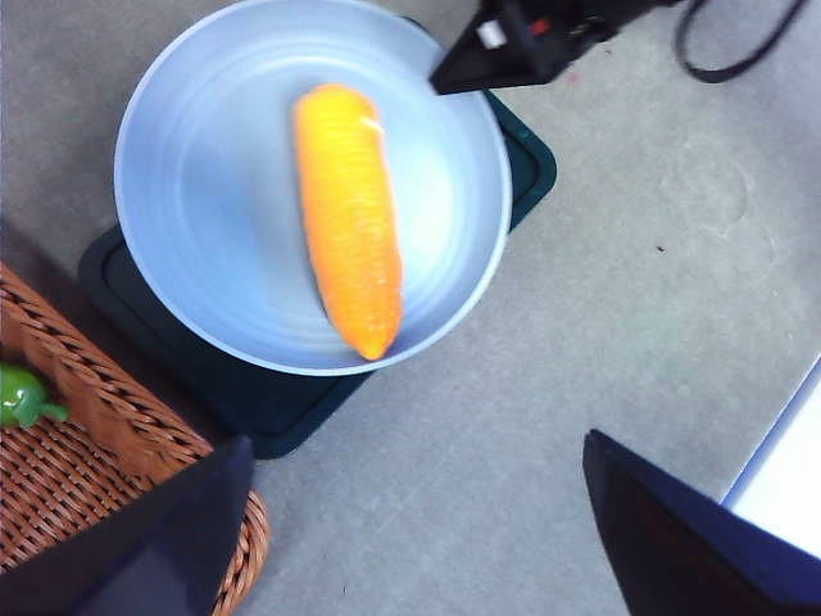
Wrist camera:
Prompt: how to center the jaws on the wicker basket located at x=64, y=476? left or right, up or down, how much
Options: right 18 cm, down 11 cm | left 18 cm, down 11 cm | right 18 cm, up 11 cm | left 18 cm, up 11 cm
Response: left 18 cm, down 11 cm

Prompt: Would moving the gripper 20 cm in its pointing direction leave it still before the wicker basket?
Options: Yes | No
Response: No

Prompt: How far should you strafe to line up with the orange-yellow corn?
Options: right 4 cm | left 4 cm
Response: left 4 cm

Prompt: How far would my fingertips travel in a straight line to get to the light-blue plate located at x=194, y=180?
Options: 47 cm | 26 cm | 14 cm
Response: 26 cm

